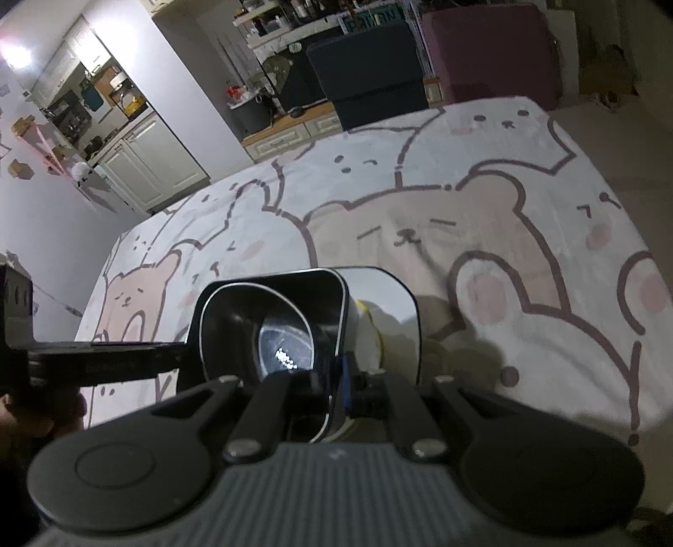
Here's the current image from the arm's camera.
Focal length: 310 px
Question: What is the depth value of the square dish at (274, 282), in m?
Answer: About 0.190 metres from the camera.

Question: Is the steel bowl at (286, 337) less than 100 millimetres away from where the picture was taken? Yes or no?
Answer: no

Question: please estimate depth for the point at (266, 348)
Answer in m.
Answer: The depth is 0.204 metres.

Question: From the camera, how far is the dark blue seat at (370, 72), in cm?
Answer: That's 95.0 centimetres.

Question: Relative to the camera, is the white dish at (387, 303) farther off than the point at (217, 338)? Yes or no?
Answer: yes

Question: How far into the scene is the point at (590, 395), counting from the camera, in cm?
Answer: About 20.4 centimetres.

